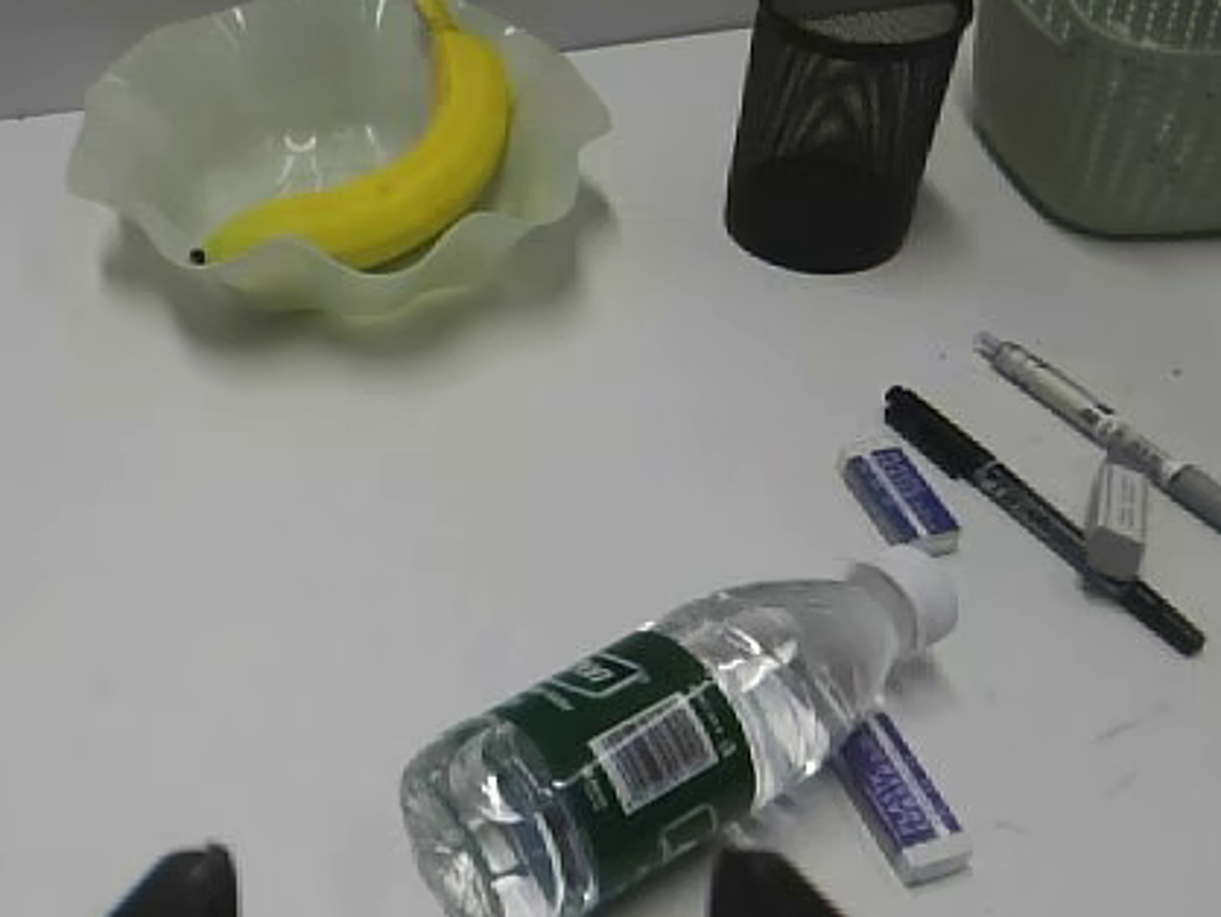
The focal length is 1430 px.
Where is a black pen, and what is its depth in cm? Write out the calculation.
Position in the image: (912, 416)
Endpoints: (886, 397), (1199, 647)
Size in pixels = √((1199 − 886)² + (647 − 397)²) = 401 px
Physical size ≈ 13.6 cm
Depth = focal length × physical size / size in pixels = 1430 × 13.6 / 401 = 48.5 cm
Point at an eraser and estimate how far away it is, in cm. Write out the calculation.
Position in the image: (906, 810)
Endpoints: (868, 825), (931, 783)
Size in pixels = √((931 − 868)² + (825 − 783)²) = 76 px
Physical size ≈ 2.2 cm
Depth = focal length × physical size / size in pixels = 1430 × 2.2 / 76 = 41.4 cm
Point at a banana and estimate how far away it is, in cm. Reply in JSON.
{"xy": [366, 223], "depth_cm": 57.0}
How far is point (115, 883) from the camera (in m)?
0.401
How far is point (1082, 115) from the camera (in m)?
0.573
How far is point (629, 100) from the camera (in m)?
0.693
